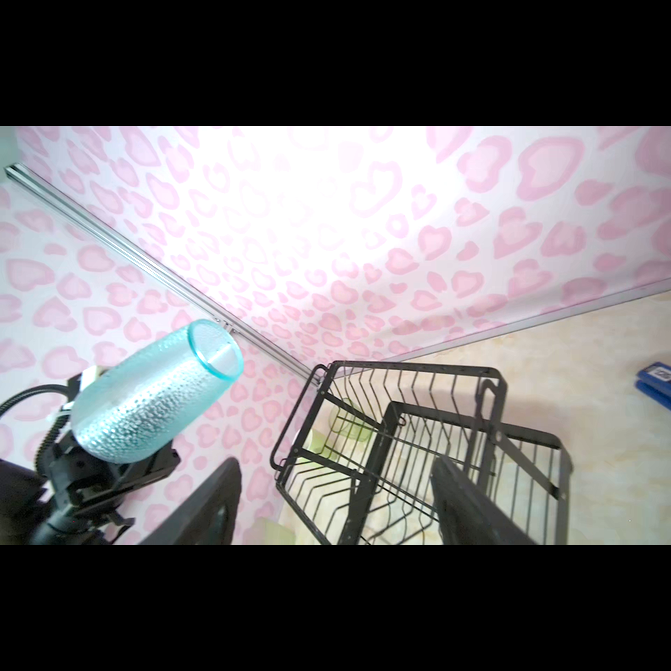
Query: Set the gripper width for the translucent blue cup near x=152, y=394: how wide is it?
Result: Approximately 7.1 centimeters.
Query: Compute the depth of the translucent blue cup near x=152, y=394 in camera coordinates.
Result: Approximately 17.9 centimeters.
